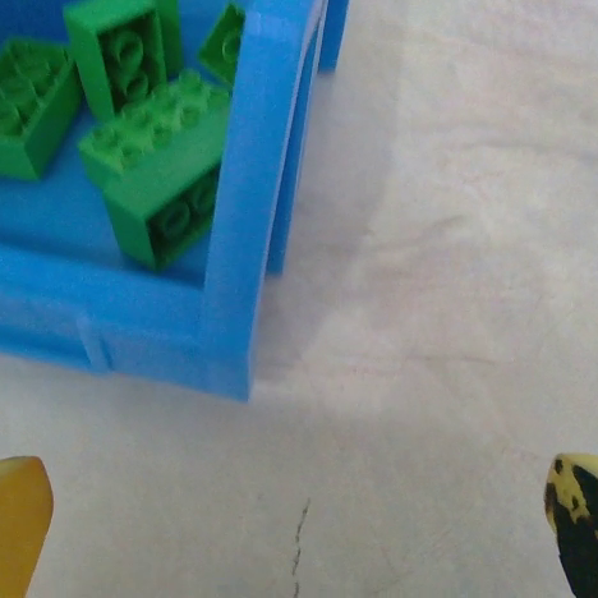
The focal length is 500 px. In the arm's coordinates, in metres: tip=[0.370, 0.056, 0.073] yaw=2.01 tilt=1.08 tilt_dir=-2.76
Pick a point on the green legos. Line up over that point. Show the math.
Green legos: at (143, 138)
Spot straight below the gripper: (275, 541)
Error right in the picture ≈ -0.055 m
Error up in the picture ≈ 0.139 m
Picture right, in the arm's axes = (cos(yaw), sin(yaw)) = (cos(2.01), sin(2.01)) = (-0.425, 0.905)
Picture up, in the arm's axes = (-sin(yaw), cos(yaw)) = (-0.905, -0.425)
Move = error right × picture right + error up × picture up = -0.055 × (-0.425, 0.905) + 0.139 × (-0.905, -0.425) = (-0.102, -0.109) m
New position = tip + move = (0.370, 0.056) + (-0.102, -0.109) = (0.268, -0.053) m
Distance to move = √((-0.102)² + (-0.109)²) = 0.149 m
Lined up to begin with (within 0.02 m)? 0.149 ≥ 0.02, so no
